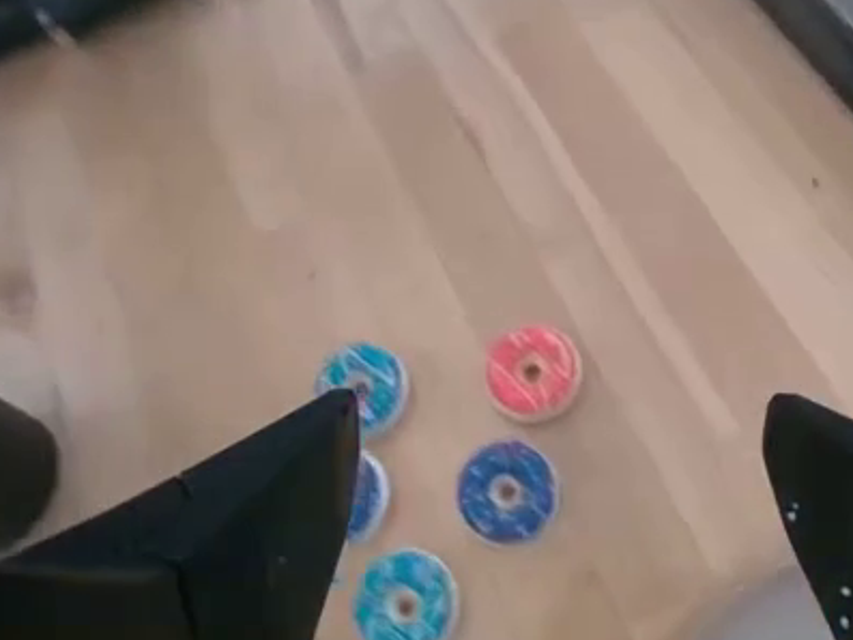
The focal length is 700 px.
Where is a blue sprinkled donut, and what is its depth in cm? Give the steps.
Location: (510, 486)
Edge pixels: (472, 457), (542, 527)
Size in pixels = √((542 - 472)² + (527 - 457)²) = 99 px
Real size ≈ 4.7 cm
Distance = focal length · real size / size in pixels = 700 · 4.7 / 99 = 33.2 cm
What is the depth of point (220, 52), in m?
0.484
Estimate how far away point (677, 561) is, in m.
0.317
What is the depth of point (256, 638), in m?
0.072
